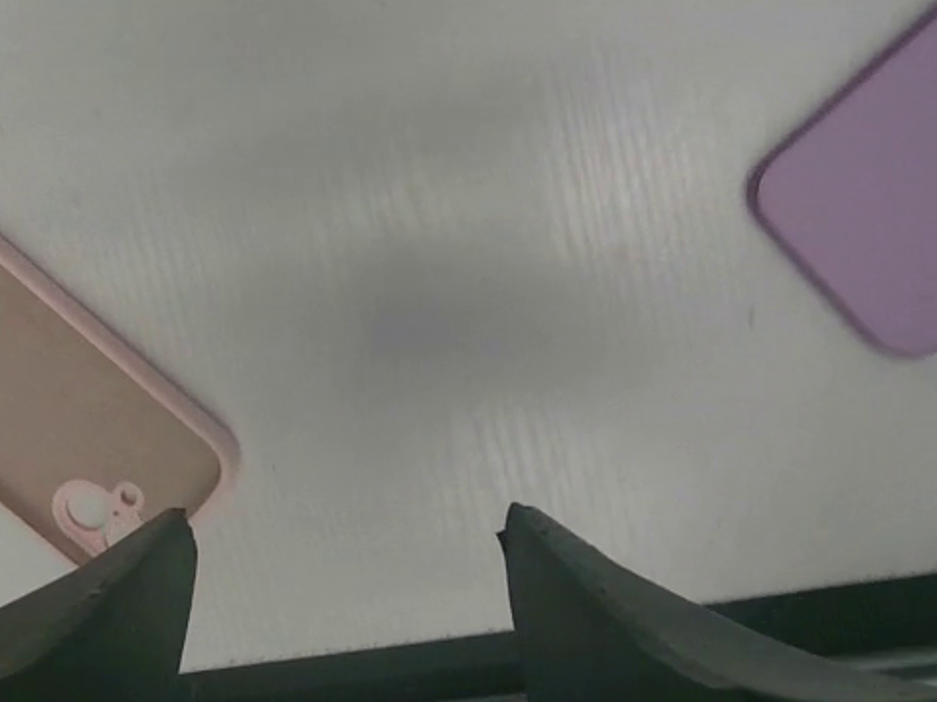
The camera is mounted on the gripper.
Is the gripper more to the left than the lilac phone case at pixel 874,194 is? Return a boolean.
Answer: True
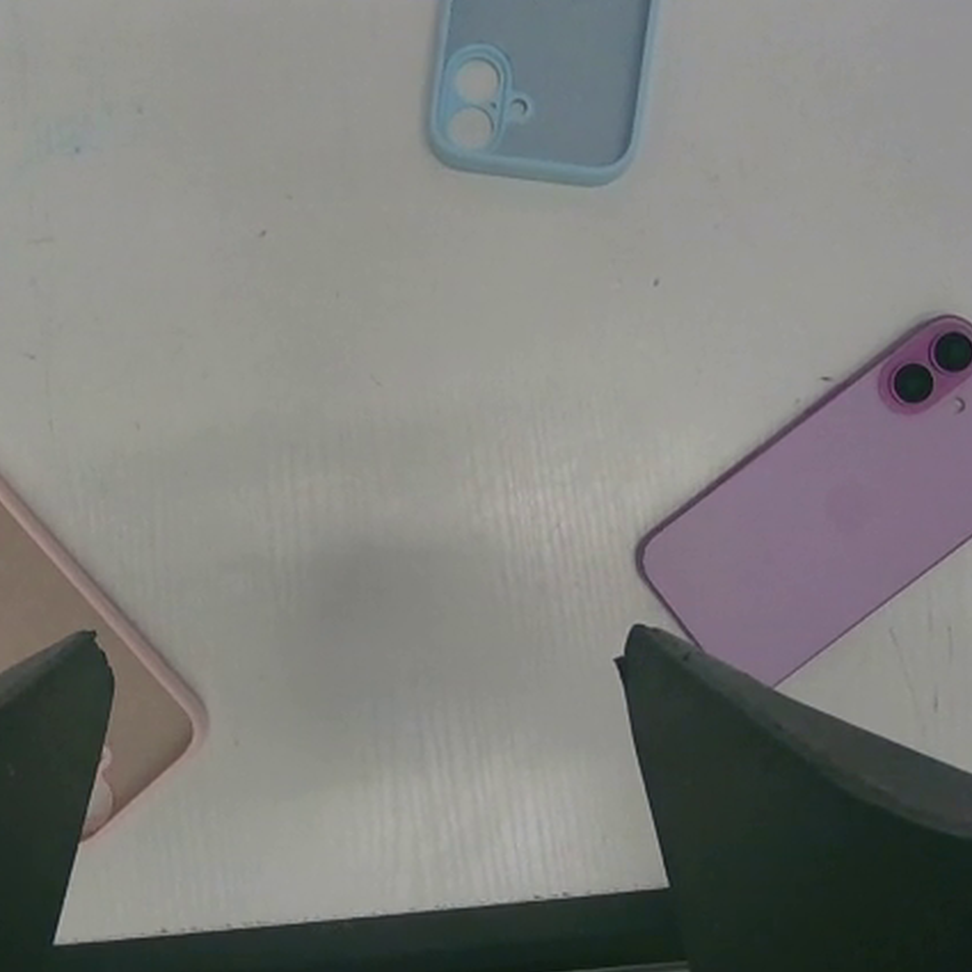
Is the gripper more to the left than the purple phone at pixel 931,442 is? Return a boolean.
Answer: True
